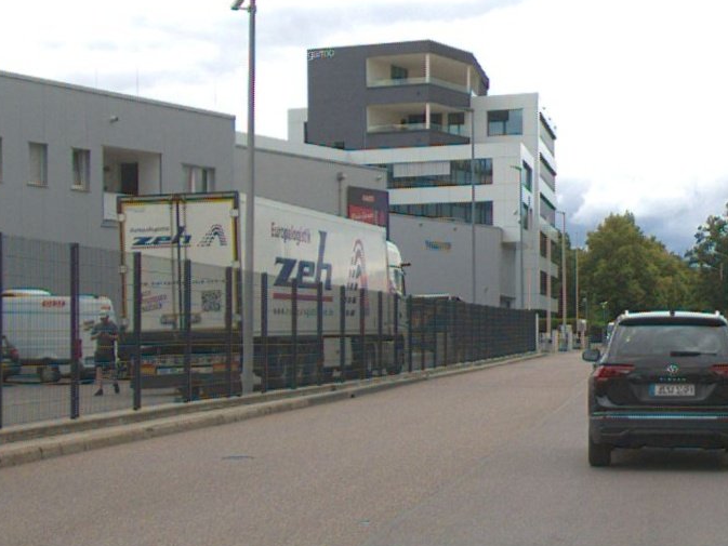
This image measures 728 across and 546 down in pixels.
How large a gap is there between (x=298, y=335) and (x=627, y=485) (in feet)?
62.0

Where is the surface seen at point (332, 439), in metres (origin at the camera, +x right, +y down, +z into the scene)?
(-0.41, 2.13, 23.69)

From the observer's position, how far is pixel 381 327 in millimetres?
44405

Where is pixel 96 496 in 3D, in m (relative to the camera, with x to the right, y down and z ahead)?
(-2.28, 1.85, 15.54)

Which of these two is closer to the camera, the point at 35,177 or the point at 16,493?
the point at 16,493

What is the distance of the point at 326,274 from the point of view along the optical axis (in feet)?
142

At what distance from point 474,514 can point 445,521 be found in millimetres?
495

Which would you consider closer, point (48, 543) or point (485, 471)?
point (48, 543)

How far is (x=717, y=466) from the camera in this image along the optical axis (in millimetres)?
18321

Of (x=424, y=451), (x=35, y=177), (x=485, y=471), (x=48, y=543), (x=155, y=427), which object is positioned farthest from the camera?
(x=35, y=177)

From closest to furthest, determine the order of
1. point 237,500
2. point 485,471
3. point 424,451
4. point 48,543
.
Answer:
1. point 48,543
2. point 237,500
3. point 485,471
4. point 424,451

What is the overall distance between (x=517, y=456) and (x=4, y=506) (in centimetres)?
709

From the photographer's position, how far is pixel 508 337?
257 ft

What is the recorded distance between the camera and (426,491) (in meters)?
16.0

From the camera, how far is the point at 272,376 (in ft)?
107

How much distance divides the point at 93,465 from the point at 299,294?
16107 mm

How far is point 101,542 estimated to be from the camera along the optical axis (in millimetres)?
12470

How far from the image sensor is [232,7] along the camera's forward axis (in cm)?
3365

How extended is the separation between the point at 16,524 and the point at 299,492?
123 inches

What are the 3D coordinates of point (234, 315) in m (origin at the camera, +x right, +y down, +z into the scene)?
(-2.15, 0.68, 29.85)

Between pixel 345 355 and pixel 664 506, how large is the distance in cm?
2553

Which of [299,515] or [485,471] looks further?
[485,471]

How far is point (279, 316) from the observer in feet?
109
